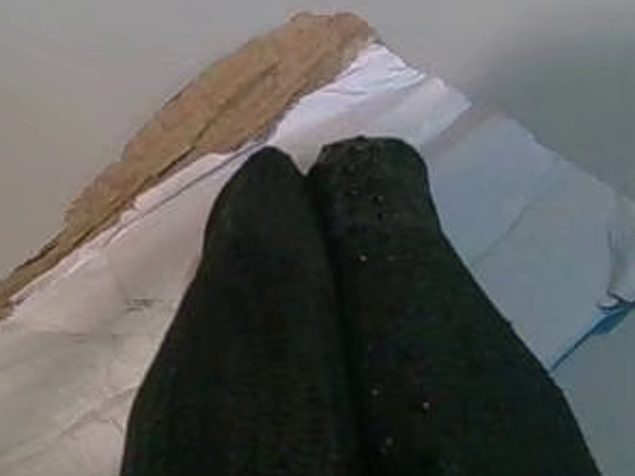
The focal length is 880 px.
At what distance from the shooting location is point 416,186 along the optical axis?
9.4 centimetres

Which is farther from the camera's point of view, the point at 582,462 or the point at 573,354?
the point at 573,354

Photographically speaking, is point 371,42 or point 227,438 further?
point 371,42

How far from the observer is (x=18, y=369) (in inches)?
3.98

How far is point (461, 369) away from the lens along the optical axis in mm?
68

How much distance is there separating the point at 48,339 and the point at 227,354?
50mm

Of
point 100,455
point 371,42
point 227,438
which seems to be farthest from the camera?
point 371,42

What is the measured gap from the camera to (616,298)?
103 mm

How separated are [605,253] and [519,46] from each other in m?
0.028

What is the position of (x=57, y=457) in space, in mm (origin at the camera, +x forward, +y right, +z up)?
(87, -26, -21)

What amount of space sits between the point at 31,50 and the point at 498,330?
0.084 meters

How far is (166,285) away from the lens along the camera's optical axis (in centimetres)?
10.5

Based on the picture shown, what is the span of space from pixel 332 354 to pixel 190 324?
1.1 cm

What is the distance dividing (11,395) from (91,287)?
0.78 inches

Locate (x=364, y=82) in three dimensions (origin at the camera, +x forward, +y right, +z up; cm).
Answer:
(12.1, 0.6, 2.1)

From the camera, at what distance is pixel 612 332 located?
10.0 centimetres

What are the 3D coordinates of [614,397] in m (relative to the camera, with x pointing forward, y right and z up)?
(0.094, 0.029, -0.016)

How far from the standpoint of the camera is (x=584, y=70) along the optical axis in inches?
4.35

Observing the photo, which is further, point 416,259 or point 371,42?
point 371,42

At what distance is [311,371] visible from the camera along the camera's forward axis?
63 millimetres

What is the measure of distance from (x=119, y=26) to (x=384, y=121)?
4.1 centimetres

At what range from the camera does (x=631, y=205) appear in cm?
10.5

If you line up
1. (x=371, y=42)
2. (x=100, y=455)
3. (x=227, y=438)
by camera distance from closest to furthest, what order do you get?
(x=227, y=438) → (x=100, y=455) → (x=371, y=42)
